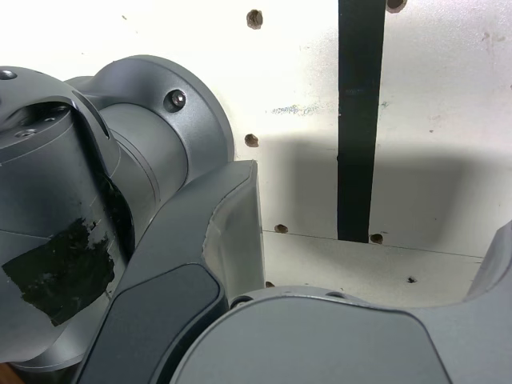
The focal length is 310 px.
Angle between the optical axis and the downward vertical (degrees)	39°
